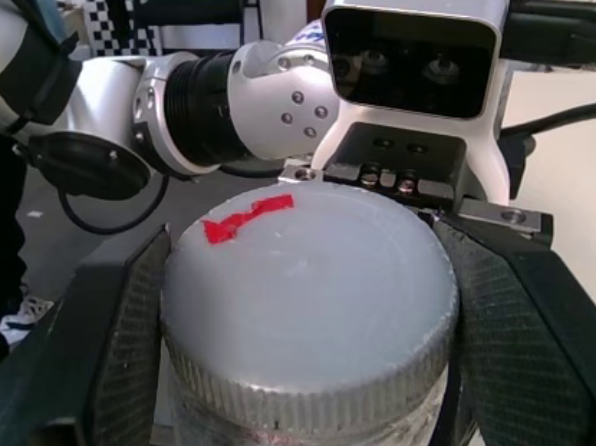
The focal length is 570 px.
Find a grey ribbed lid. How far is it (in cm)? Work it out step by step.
Pixel: (305, 293)
Edge pixels: (163, 307), (457, 307)
Size in the image = 457 - 163 = 294 px
Real size ~ 4.5 cm
Distance = focal length * real size / size in the image = 570 * 4.5 / 294 = 8.7 cm
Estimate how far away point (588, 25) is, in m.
0.14
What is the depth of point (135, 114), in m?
0.30
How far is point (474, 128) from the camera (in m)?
0.17
